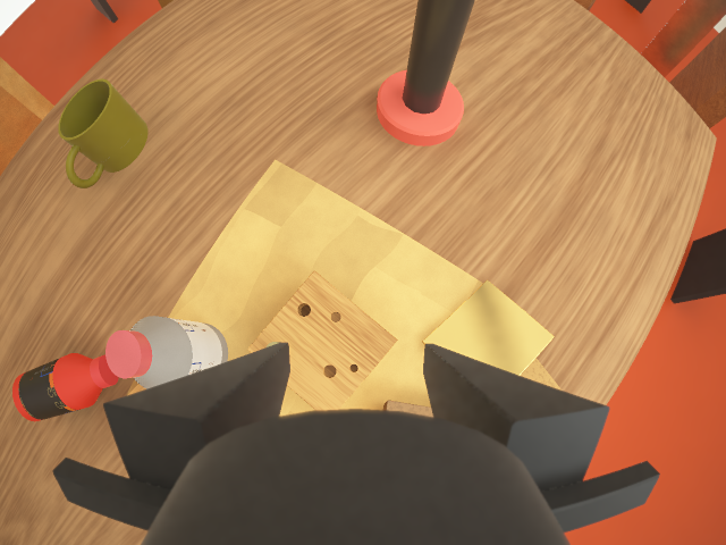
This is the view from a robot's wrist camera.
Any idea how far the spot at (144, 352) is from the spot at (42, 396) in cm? approx. 20.5 cm
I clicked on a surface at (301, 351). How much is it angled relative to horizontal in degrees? approx. 0°
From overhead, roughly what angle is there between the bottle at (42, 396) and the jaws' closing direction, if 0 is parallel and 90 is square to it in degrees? approx. 21°
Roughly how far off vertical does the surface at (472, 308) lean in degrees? approx. 64°
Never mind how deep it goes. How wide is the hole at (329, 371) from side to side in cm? approx. 1.0 cm
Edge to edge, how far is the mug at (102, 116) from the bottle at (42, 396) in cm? approx. 17.4 cm
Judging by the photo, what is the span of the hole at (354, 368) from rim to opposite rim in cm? approx. 0.6 cm
